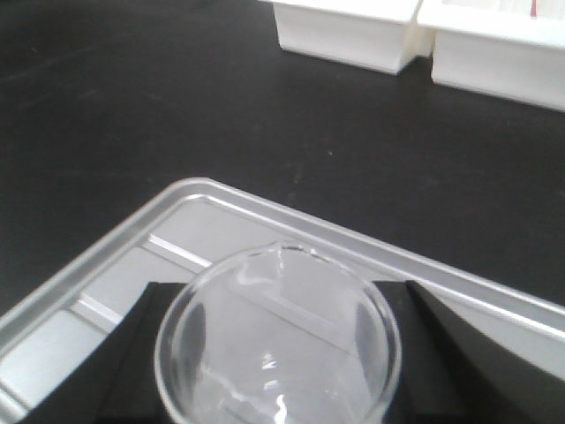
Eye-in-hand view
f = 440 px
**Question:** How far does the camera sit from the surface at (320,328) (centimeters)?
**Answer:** Approx. 11.2 cm

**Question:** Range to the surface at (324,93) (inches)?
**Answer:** Approx. 14.9 in

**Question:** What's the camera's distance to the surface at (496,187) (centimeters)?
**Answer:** Approx. 27.0 cm

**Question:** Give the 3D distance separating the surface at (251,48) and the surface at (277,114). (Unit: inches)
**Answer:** Approx. 6.0 in

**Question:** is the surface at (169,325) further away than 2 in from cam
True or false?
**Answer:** True

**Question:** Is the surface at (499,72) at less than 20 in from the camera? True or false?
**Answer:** True

